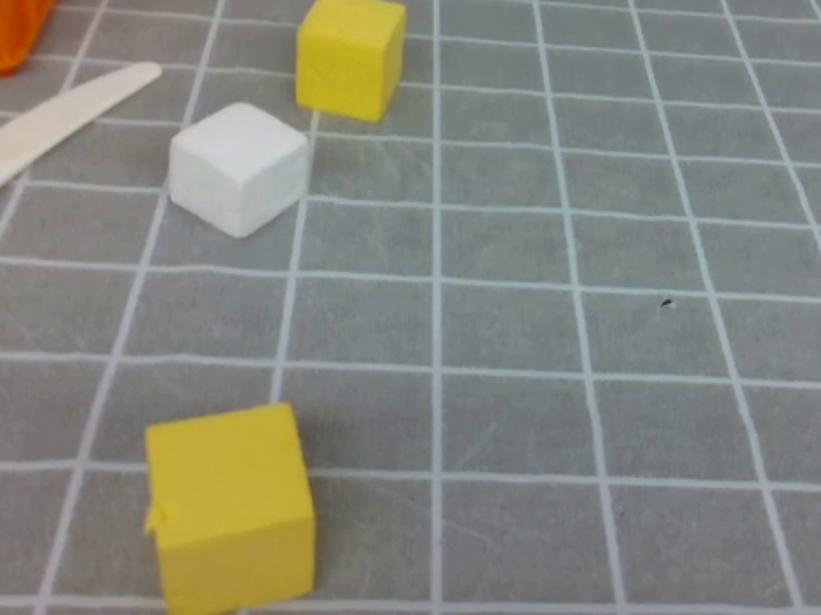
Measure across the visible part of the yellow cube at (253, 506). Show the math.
Actual size ~ 3.7 cm
Edge pixels: (146, 525), (311, 496)
Size in pixels = sqrt((311 - 146)**2 + (525 - 496)**2) = 168 px
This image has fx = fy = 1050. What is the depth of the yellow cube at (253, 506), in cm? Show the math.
Distance from the camera = focal length * actual size / size in pixels = 1050 * 3.7 / 168 = 23.1 cm
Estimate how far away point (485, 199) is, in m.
0.403
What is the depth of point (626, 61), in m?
0.491
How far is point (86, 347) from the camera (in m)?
0.325
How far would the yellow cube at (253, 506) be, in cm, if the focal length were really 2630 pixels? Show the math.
Distance from the camera = focal length * actual size / size in pixels = 2630 * 3.7 / 168 = 57.9 cm
